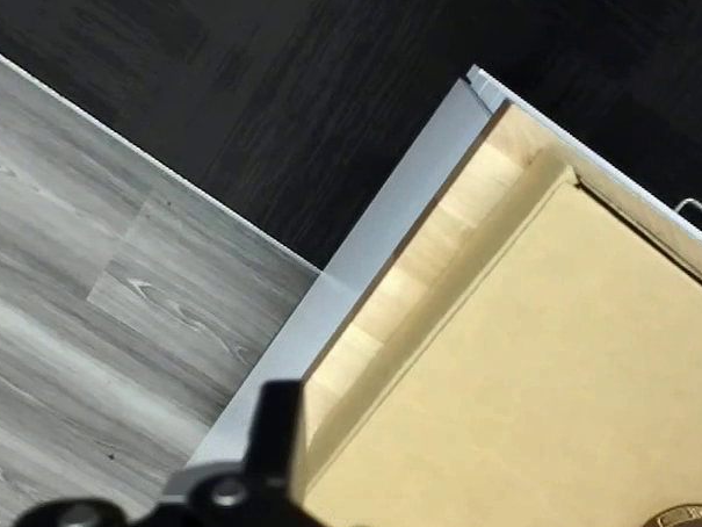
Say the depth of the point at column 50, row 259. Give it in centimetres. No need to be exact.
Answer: 142 centimetres
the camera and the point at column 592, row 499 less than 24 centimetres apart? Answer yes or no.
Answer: No
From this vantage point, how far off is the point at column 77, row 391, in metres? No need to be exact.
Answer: 1.48 metres
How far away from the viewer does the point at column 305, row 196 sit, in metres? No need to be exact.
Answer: 1.35 metres
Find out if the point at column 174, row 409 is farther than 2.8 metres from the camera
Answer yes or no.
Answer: No
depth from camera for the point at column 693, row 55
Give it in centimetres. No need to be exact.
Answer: 125 centimetres
